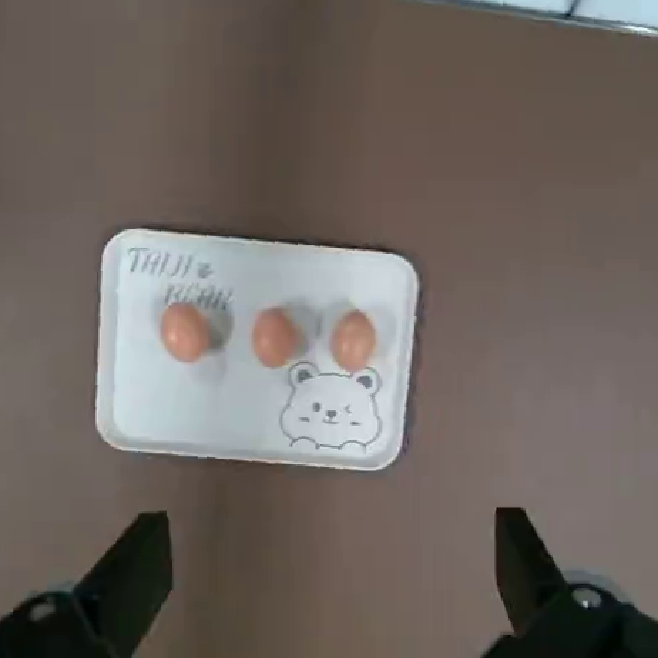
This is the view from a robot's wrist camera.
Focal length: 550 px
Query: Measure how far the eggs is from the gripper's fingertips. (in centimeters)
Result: about 37.9 cm
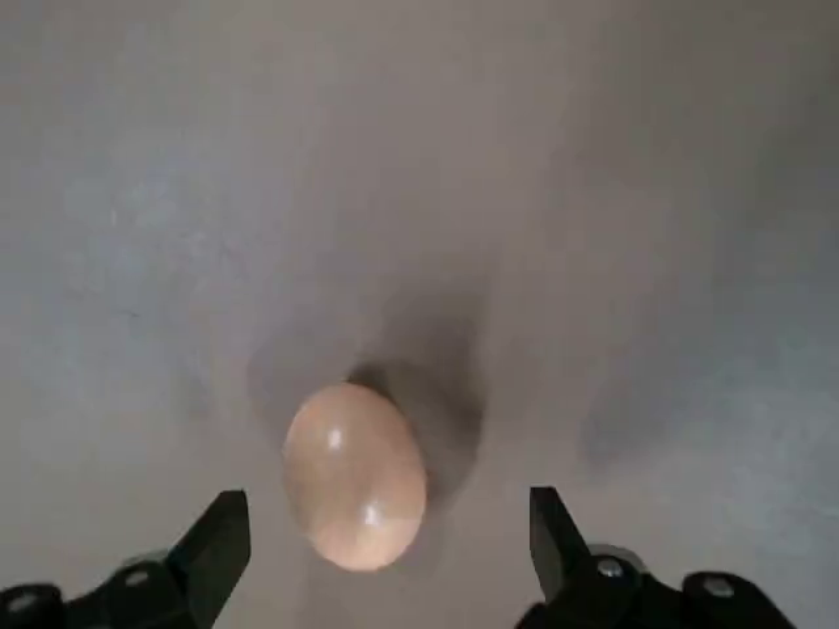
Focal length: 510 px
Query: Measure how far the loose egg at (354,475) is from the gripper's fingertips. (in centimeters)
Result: about 1.7 cm
